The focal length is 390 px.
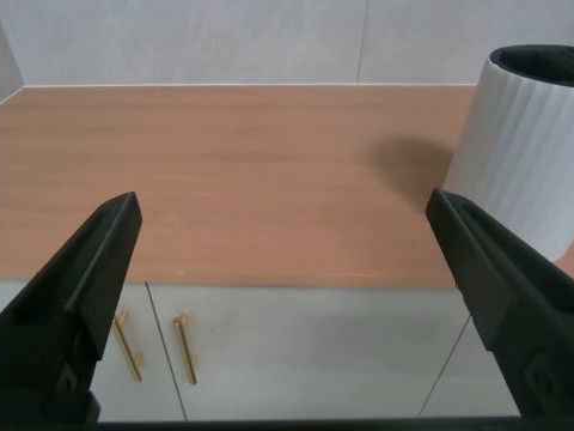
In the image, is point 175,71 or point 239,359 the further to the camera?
point 175,71

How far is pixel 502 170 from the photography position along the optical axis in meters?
0.39

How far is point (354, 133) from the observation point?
0.69m

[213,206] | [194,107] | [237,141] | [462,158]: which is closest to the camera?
[462,158]

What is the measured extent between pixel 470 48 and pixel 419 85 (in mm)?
121

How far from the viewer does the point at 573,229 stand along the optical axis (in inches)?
16.64

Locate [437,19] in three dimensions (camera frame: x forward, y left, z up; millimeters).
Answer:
(818, -304, 400)

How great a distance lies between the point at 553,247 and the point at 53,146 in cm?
72.0

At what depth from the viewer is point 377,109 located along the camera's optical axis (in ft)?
2.59

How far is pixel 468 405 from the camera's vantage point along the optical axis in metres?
0.65

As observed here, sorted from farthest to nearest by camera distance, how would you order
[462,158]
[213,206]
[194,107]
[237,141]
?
[194,107]
[237,141]
[213,206]
[462,158]

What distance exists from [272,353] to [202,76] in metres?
0.63

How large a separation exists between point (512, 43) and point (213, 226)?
77.9 cm

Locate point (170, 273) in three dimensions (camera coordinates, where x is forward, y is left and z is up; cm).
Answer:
(41.0, 12.6, -6.2)

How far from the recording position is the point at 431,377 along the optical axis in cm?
58.4

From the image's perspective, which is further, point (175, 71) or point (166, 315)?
point (175, 71)

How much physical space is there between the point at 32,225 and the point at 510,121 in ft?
1.76

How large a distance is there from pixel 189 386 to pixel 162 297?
0.23m

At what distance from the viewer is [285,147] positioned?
0.64 m

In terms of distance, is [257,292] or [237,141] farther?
[237,141]

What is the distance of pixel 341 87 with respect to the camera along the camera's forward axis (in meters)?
0.89

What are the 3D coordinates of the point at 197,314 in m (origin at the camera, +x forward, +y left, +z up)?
(0.469, 0.110, -0.121)

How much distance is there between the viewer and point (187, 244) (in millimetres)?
443
